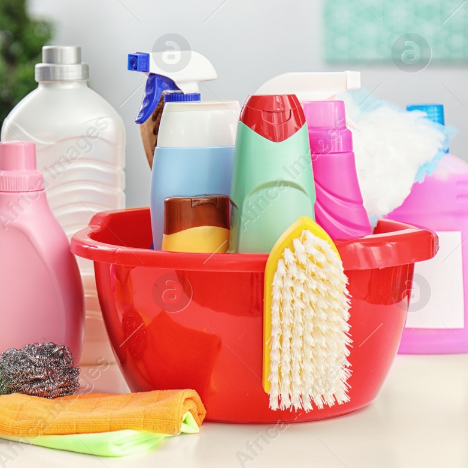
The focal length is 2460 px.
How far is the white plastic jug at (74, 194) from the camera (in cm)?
198.6
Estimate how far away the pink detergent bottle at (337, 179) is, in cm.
185.7
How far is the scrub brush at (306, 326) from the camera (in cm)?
178.7
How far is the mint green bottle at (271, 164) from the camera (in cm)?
182.2
